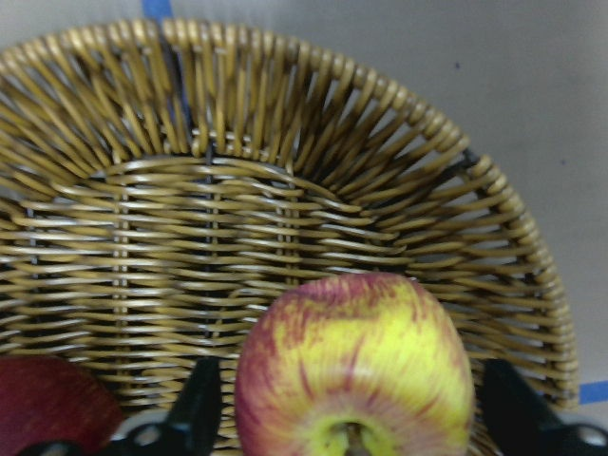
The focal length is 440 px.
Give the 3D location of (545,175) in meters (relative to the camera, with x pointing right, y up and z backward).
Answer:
(0.090, 0.021, -0.166)

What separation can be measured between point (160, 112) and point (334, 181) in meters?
0.06

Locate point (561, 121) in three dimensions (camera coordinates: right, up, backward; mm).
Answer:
(94, 40, -162)

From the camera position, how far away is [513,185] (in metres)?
0.17

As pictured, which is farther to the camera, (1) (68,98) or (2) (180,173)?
(2) (180,173)

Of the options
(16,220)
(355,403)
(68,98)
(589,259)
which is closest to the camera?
(355,403)

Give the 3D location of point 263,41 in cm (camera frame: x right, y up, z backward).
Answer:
(-1.1, 4.9, -11.4)

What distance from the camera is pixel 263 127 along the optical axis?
0.465 feet

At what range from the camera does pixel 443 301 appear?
161 mm

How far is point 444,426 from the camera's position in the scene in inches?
4.09

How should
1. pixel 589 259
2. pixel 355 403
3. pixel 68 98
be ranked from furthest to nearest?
1. pixel 589 259
2. pixel 68 98
3. pixel 355 403

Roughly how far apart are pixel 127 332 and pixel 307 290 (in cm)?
7.8

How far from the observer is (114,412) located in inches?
5.95

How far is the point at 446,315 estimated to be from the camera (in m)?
0.12

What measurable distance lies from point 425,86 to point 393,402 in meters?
0.11

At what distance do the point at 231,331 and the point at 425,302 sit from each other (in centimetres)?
8.1

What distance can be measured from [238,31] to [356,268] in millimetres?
90

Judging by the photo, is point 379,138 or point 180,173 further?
point 180,173

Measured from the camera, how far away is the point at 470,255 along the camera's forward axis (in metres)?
0.14

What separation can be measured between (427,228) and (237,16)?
9.7 centimetres

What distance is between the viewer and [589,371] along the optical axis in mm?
184

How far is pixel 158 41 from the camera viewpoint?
4.49 inches

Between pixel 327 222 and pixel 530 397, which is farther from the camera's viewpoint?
pixel 327 222
